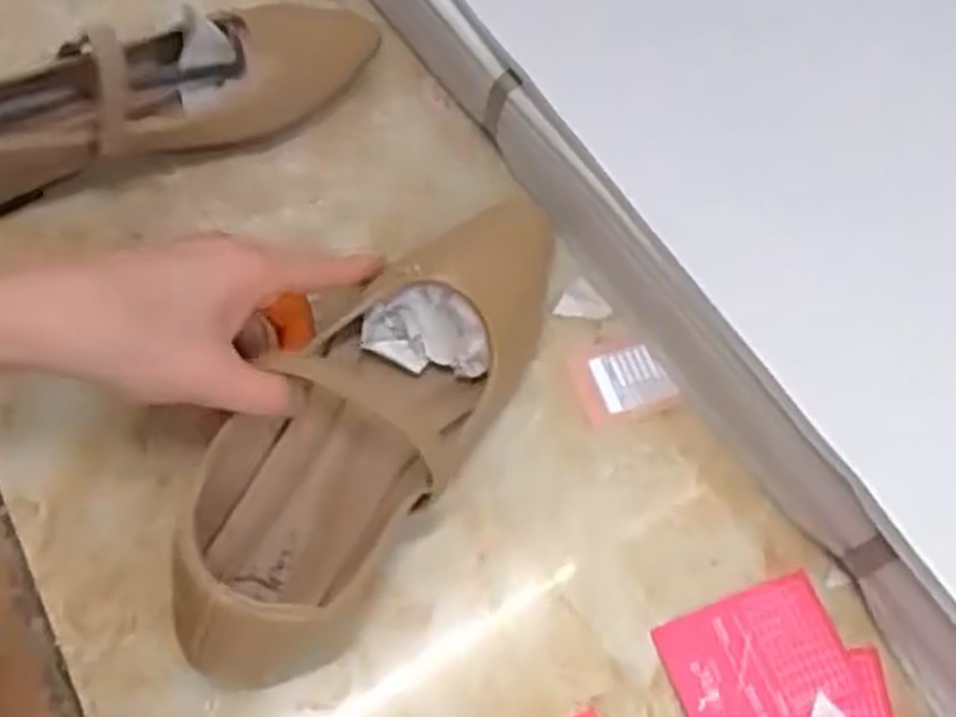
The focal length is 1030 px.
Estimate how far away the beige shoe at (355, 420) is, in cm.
43.7
